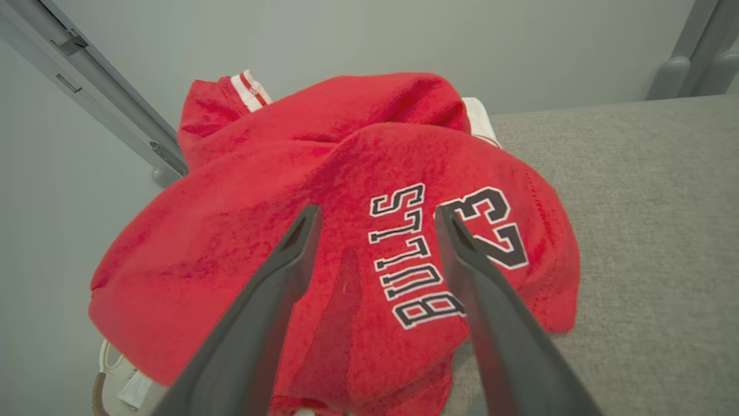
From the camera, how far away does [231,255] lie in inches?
4.64

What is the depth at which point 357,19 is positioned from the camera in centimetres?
41.8

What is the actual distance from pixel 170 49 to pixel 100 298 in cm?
55.4

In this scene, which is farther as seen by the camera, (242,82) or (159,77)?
(159,77)

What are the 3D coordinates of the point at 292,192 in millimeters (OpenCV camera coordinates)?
(-31, -3, 113)

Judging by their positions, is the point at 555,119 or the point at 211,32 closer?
the point at 555,119

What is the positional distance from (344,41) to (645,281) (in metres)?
0.47

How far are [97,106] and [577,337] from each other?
74.5 cm

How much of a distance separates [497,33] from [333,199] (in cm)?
42.0

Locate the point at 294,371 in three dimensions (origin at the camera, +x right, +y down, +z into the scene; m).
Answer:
(-0.024, 0.056, 0.090)

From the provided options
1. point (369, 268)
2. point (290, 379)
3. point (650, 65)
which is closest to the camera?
point (290, 379)

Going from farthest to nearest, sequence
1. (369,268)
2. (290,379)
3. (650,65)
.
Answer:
(650,65)
(369,268)
(290,379)

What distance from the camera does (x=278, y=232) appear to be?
11.8 cm

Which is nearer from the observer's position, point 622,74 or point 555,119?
point 555,119

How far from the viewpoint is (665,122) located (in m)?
0.18

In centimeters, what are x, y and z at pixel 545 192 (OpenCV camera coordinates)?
(7.9, -0.3, 12.5)

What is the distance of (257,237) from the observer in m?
0.12

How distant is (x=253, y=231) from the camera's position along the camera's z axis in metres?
0.12

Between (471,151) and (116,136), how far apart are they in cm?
67.6

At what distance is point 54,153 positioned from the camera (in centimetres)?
43.3

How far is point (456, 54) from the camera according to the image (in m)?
0.43

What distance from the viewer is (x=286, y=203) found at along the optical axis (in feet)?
0.38

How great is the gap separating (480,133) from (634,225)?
10.3 cm
